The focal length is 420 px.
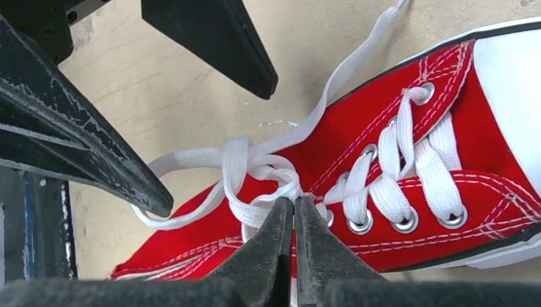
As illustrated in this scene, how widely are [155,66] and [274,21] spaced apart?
12.1cm

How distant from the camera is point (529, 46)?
0.436ft

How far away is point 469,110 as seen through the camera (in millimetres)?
143

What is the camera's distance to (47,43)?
0.174 m

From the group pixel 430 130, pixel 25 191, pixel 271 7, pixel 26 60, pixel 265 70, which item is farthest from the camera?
pixel 25 191

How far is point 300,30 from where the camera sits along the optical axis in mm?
252

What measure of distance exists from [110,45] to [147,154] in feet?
0.428

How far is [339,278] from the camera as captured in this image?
7.8 centimetres

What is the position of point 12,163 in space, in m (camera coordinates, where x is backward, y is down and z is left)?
(-0.156, 0.004, 0.092)

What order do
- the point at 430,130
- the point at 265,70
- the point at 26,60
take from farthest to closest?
the point at 265,70, the point at 430,130, the point at 26,60

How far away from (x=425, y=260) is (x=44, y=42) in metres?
0.168

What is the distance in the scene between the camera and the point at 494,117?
13.3 centimetres

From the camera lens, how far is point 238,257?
91 millimetres

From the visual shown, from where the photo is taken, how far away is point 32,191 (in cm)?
42.8

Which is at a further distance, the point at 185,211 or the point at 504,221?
the point at 185,211

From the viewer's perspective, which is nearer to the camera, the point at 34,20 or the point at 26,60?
the point at 26,60

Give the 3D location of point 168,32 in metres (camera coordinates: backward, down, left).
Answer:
(-0.206, -0.057, 0.048)

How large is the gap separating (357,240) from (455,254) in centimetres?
3.4

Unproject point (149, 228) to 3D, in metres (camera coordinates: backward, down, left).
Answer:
(-0.309, 0.054, 0.087)

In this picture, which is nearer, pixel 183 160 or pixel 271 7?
pixel 183 160

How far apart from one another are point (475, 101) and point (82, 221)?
0.334 meters

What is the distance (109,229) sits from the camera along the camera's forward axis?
0.340 meters

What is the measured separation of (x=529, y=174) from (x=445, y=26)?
0.098 meters
